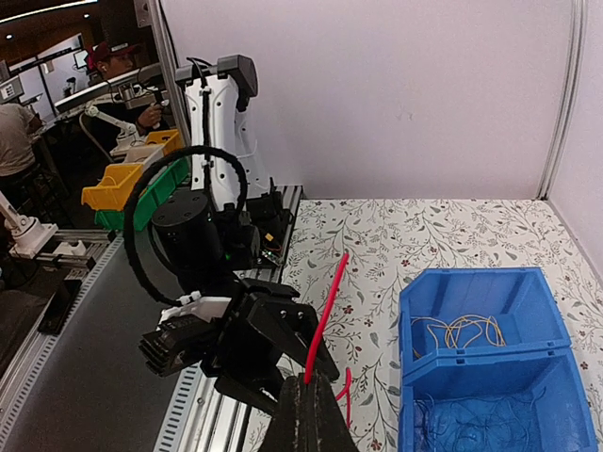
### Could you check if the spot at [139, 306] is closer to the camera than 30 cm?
nope

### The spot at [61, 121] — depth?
~278.3 cm

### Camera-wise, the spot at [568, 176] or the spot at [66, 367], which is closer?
the spot at [66, 367]

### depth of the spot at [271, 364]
~27.4 cm

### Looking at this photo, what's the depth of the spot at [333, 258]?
~66.0 cm

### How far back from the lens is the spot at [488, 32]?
~56.2 cm

